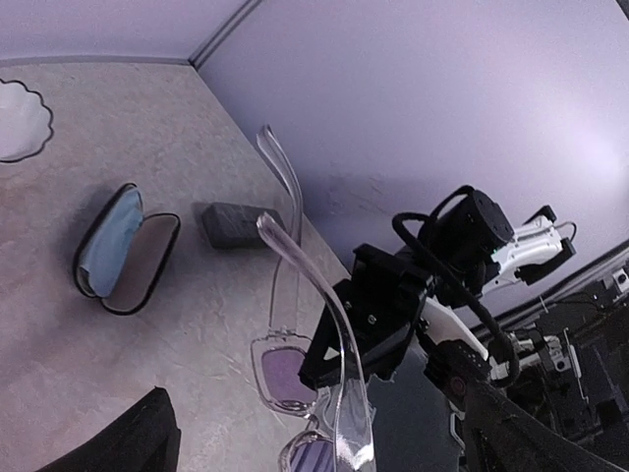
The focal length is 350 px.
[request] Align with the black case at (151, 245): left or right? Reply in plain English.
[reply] Easy: left.
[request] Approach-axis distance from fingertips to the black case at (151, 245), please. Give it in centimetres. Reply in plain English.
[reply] 28.3 cm more.
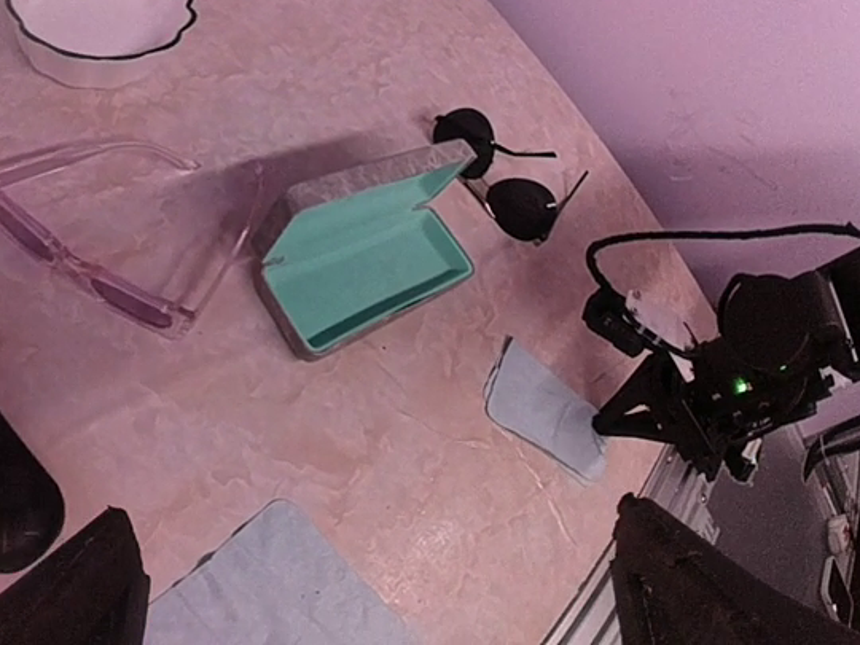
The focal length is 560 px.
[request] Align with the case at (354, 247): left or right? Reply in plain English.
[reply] Easy: left.
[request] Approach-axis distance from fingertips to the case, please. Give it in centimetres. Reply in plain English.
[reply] 29.2 cm more.
